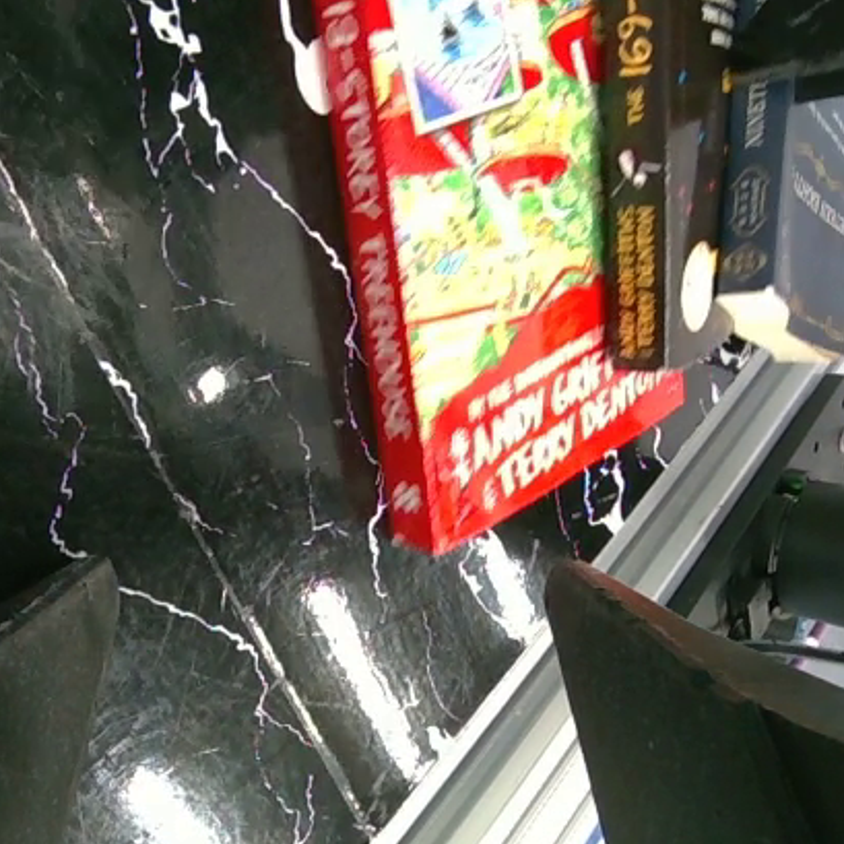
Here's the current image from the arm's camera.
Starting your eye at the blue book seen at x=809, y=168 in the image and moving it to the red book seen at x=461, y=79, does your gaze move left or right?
left
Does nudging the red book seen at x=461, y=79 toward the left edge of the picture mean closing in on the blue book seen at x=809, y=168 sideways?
no
